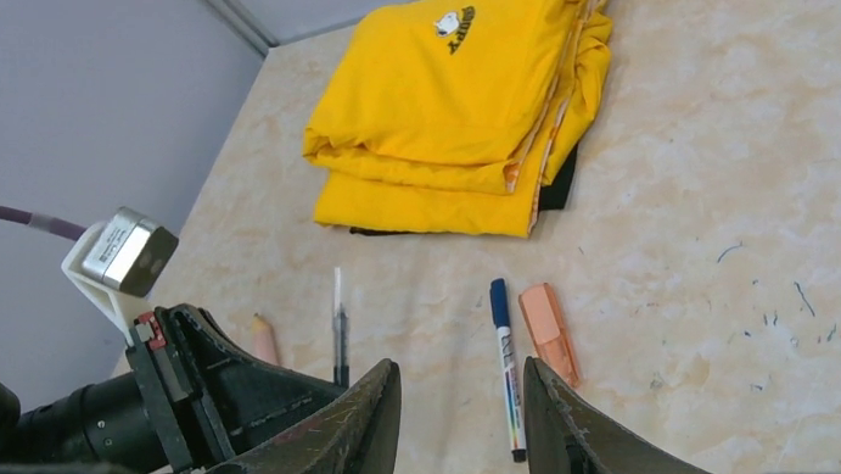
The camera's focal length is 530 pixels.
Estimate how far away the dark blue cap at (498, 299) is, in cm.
43.8
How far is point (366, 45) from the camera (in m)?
0.541
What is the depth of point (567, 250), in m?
0.412
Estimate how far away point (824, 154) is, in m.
0.347
